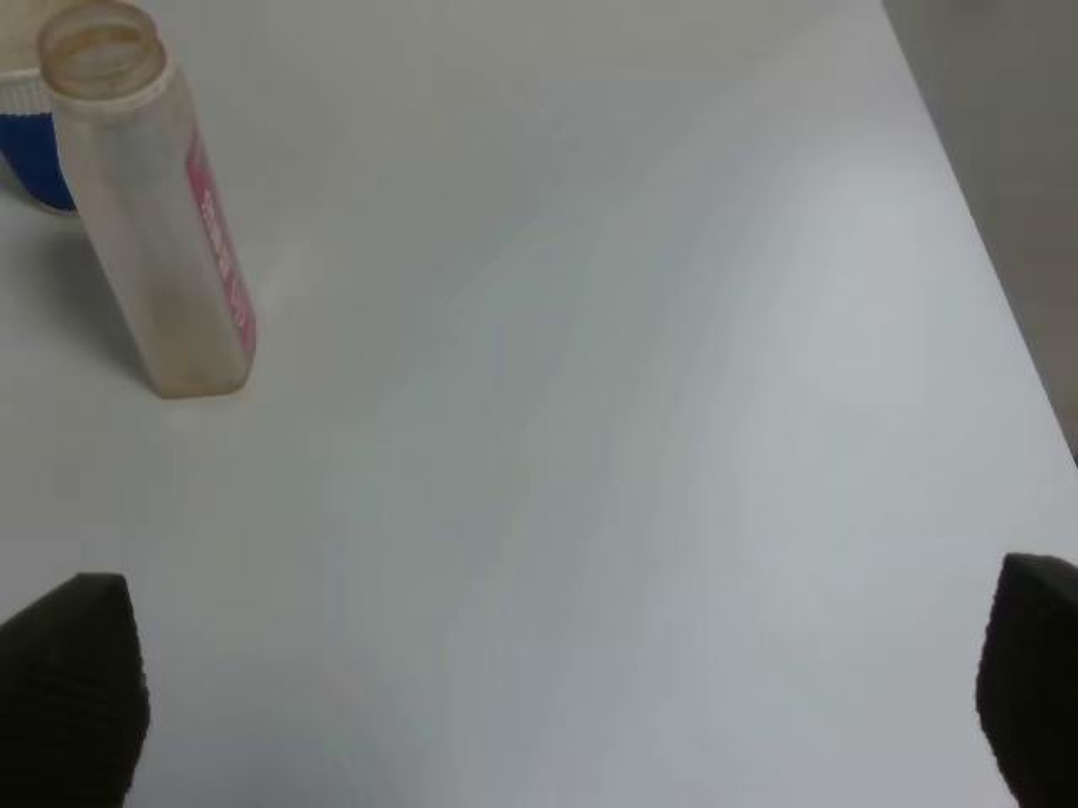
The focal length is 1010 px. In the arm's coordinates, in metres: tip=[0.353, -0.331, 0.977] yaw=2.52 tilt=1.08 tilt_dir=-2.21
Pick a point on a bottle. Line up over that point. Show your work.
Bottle: at (152, 219)
Spot straight below the gripper: below the picture
Offset right in the picture ≈ -0.129 m
Offset up in the picture ≈ 0.218 m
Picture right, in the arm's axes = (cos(yaw), sin(yaw)) = (cos(2.52), sin(2.52)) = (-0.813, 0.582)
Picture up, in the arm's axes = (-sin(yaw), cos(yaw)) = (-0.582, -0.813)
Move = offset right × picture right + offset up × picture up = -0.129 × (-0.813, 0.582) + 0.218 × (-0.582, -0.813) = (-0.022, -0.252) m
Target = tip + move = (0.353, -0.331) + (-0.022, -0.252) = (0.331, -0.583) m
Distance to move = √((-0.022)² + (-0.252)²) = 0.253 m
Lined up before moving (within 0.02 m)? 0.253 ≥ 0.02, so no
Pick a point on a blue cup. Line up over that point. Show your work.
Blue cup: at (26, 145)
Spot straight below the gripper: below the picture
Offset right in the picture ≈ -0.219 m
Offset up in the picture ≈ 0.320 m
Picture right, in the arm's axes = (cos(yaw), sin(yaw)) = (cos(2.52), sin(2.52)) = (-0.813, 0.582)
Picture up, in the arm's axes = (-sin(yaw), cos(yaw)) = (-0.582, -0.813)
Move = offset right × picture right + offset up × picture up = -0.219 × (-0.813, 0.582) + 0.320 × (-0.582, -0.813) = (-0.008, -0.388) m
Target = tip + move = (0.353, -0.331) + (-0.008, -0.388) = (0.345, -0.719) m
Distance to move = √((-0.008)² + (-0.388)²) = 0.388 m
Lined up before moving (within 0.02 m)? 0.388 ≥ 0.02, so no
